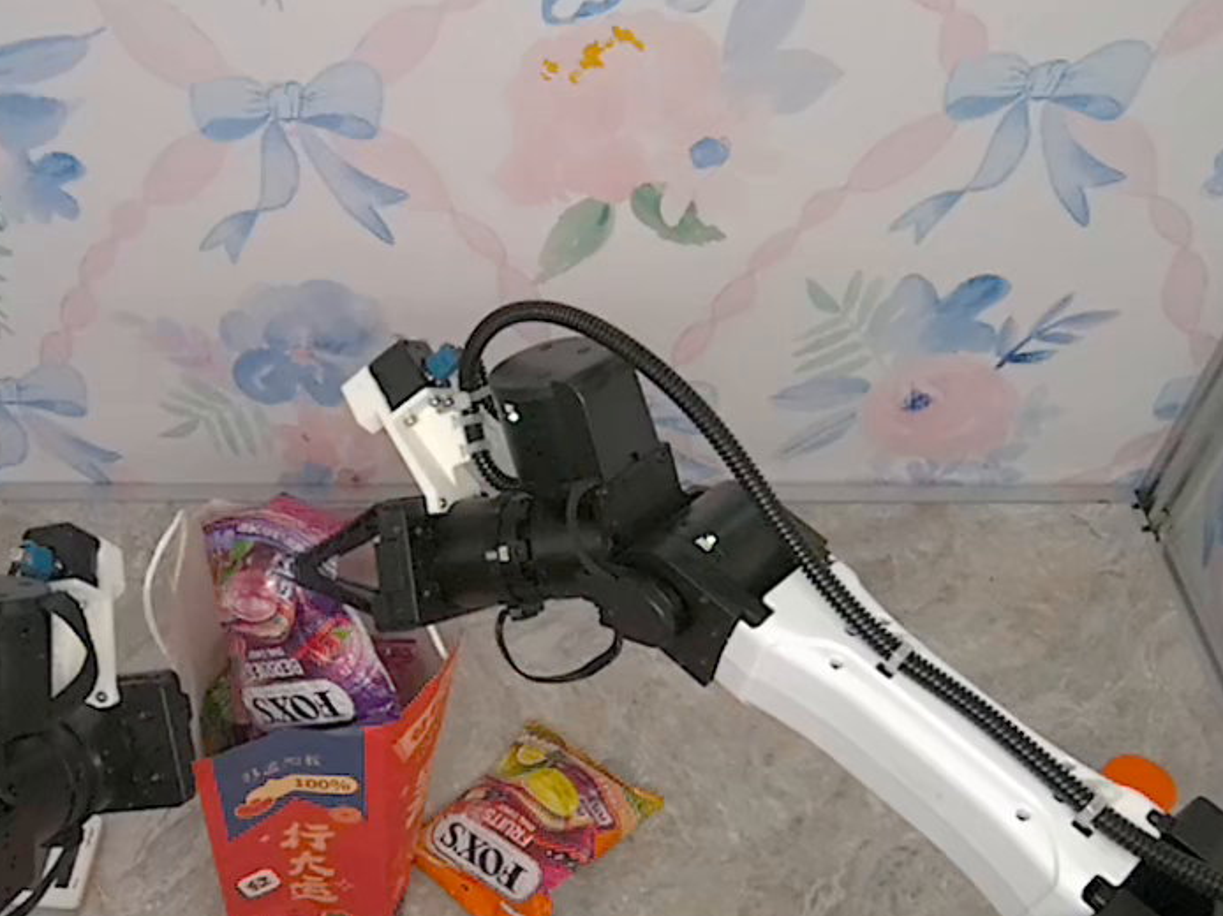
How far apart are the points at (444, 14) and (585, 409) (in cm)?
49.1
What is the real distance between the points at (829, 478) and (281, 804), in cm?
70.3
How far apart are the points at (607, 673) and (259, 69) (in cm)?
55.0
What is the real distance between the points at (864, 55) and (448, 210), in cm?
32.7
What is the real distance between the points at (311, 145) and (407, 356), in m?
0.40
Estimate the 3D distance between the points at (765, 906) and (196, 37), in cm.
75.1
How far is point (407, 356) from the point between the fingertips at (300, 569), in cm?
13.9
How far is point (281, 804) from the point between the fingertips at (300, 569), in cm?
15.0
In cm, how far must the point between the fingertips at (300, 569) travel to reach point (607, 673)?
18.5
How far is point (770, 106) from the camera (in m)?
0.99
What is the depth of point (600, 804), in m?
0.98
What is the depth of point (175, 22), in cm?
93.3
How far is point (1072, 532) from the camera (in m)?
1.21
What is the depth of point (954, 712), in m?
0.54
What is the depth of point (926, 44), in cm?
94.6
